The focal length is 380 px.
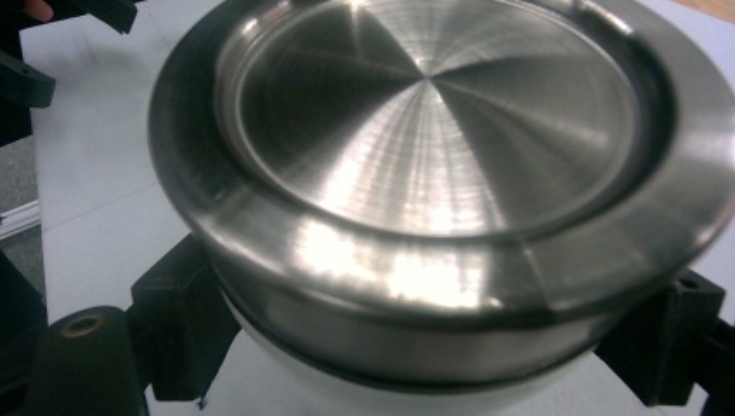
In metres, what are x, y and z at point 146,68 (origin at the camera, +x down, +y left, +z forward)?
(-0.110, 0.174, 0.296)

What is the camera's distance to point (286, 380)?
0.153m

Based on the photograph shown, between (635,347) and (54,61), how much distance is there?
1.343 feet

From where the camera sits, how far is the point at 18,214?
0.937 m

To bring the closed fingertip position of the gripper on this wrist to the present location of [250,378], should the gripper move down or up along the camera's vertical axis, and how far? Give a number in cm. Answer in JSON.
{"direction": "down", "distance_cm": 6.4}

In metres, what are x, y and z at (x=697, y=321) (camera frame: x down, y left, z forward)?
(0.020, -0.058, 0.065)

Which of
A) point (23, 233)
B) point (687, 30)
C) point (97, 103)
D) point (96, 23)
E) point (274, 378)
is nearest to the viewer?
point (274, 378)

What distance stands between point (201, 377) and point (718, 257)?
0.226 metres

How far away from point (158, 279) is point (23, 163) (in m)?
1.340

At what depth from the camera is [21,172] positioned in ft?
3.336

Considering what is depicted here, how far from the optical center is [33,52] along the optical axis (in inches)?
12.27

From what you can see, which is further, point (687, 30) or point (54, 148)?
point (687, 30)

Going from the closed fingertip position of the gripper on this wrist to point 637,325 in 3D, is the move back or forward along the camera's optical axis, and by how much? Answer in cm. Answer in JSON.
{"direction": "back", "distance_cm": 4.0}

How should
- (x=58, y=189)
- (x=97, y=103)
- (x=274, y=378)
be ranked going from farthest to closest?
1. (x=97, y=103)
2. (x=58, y=189)
3. (x=274, y=378)

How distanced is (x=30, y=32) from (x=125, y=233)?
10.65 inches

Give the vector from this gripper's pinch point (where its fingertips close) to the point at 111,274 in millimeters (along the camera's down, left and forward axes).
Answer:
(27, 136, 74)

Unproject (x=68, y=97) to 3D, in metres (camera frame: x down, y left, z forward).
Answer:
(-0.081, 0.219, 0.275)

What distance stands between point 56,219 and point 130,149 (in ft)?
0.192

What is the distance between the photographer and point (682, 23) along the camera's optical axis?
0.306m

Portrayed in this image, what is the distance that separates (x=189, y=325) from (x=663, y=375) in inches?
3.41

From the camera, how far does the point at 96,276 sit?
186 mm

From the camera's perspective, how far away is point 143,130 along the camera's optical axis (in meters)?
0.251

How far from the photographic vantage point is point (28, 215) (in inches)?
36.67

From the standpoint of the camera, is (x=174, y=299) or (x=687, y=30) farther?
(x=687, y=30)

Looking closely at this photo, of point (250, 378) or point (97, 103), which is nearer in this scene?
point (250, 378)

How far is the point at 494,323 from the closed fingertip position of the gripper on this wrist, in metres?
0.062

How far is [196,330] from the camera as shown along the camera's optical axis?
6.9cm
